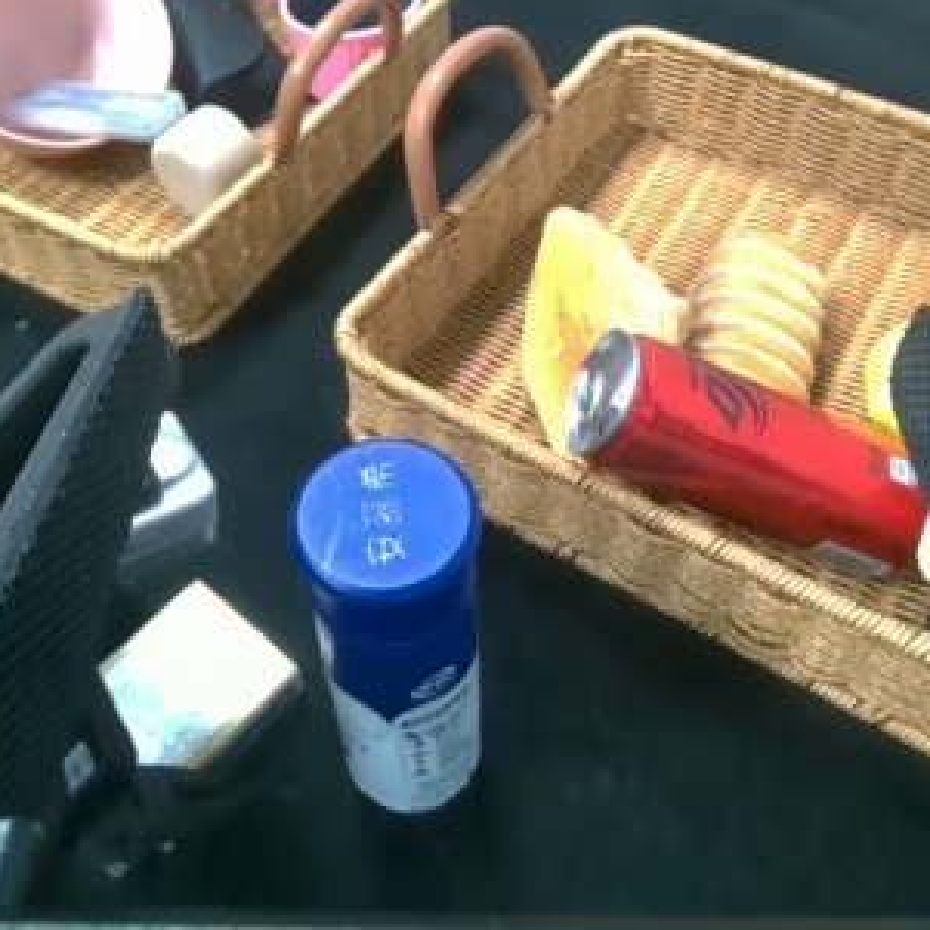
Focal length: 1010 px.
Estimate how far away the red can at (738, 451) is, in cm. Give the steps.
True span ~ 14.9 cm
Endpoints: (576, 382), (920, 530)
Span in pixels = sqrt((920 - 576)**2 + (530 - 382)**2) = 374 px
Distance from the camera = focal length * true span / span in pixels = 1010 * 14.9 / 374 = 40.2 cm
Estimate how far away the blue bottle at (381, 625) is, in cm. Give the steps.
True span ~ 4.3 cm
Endpoints: (319, 625), (474, 625)
Span in pixels = 474 - 319 = 155 px
Distance from the camera = focal length * true span / span in pixels = 1010 * 4.3 / 155 = 28.0 cm
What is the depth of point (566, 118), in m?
0.56
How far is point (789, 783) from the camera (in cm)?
38.1
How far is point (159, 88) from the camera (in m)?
0.62
